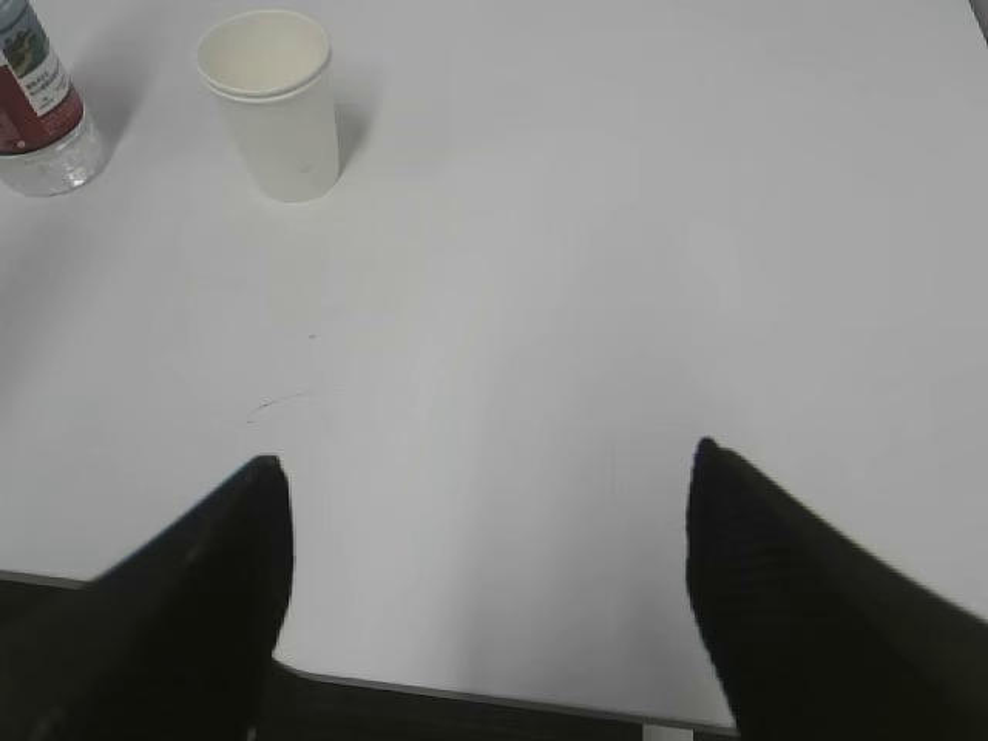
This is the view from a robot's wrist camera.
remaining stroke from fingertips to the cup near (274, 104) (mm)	320
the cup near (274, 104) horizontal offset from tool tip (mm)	107 to the left
